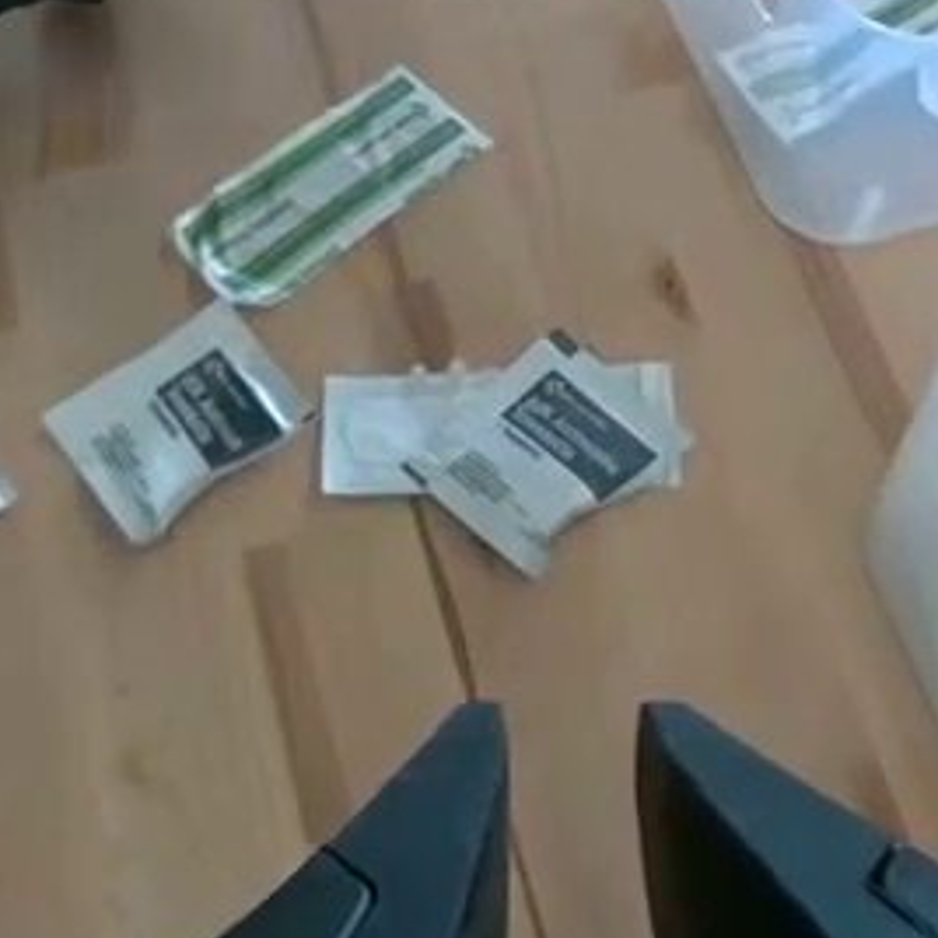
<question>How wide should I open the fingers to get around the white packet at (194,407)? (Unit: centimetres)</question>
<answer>5.5</answer>
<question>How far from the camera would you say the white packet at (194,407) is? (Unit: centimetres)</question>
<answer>29.3</answer>
